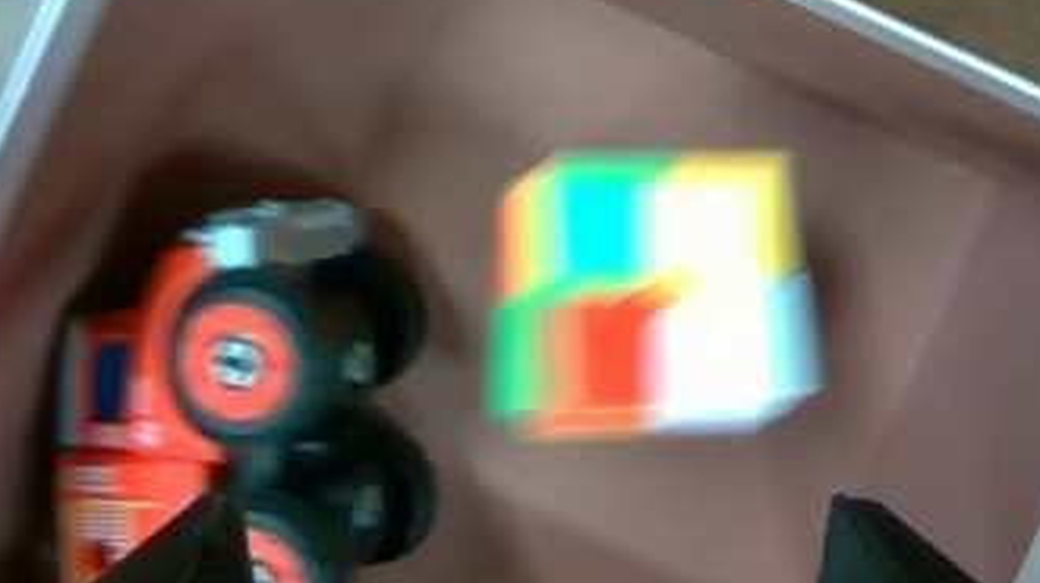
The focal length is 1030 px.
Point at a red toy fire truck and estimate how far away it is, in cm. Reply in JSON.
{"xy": [222, 376], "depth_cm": 19.3}
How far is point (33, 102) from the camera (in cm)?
16.8
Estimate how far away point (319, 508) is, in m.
0.202
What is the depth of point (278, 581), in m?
0.192
